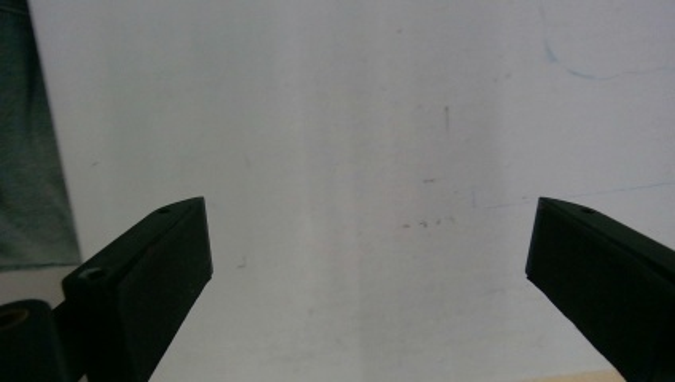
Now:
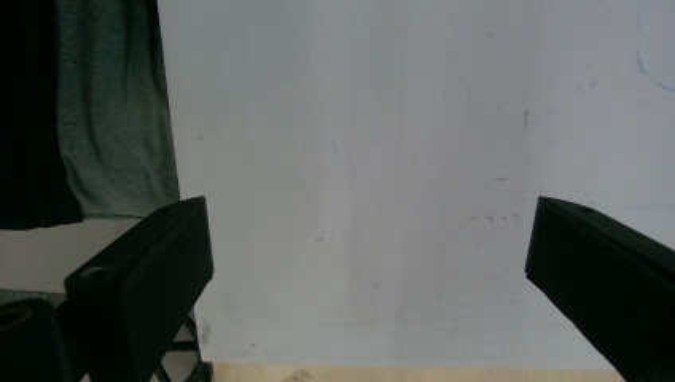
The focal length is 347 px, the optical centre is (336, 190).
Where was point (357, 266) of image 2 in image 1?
[287, 292]
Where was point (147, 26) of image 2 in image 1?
hidden
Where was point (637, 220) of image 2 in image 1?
hidden
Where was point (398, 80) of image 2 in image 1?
[308, 85]
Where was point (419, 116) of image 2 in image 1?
[335, 122]
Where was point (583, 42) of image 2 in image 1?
[491, 33]
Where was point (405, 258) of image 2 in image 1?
[338, 278]
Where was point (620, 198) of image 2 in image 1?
[552, 189]
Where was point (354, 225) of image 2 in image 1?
[278, 246]
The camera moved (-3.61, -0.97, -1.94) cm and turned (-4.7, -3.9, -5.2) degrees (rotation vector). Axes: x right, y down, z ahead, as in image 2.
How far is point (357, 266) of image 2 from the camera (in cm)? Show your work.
Match in image 1: (287, 292)
Lens distortion: small
Corrected for the turn = (287, 292) rotated by (4.7, 3.9, 5.2) degrees = (304, 257)
Disparity in x = 304 − 357 = -53 px
Pixels from centre = 304 − 336 = -32 px
Depth = (focal length × move right − pixels from centre × move ahead) ÷ disparity = (347 × (-3.61) − (-32) × (-1.94)) ÷ (-53) = (-1252.67 − 62.08) ÷ (-53) = -1314.75 ÷ (-53) = 24.8 cm
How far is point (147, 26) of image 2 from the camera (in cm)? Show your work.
Match in image 1: hidden, so can't triangulate
Estimated depth ≈ 33.5 cm
